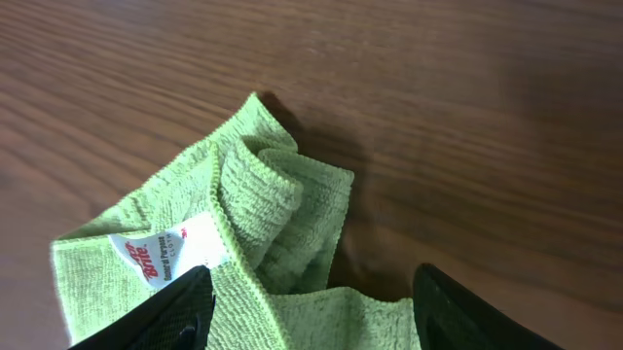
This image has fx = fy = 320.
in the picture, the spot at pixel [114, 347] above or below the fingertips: below
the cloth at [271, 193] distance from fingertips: 4.0 centimetres
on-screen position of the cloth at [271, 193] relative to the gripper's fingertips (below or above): above
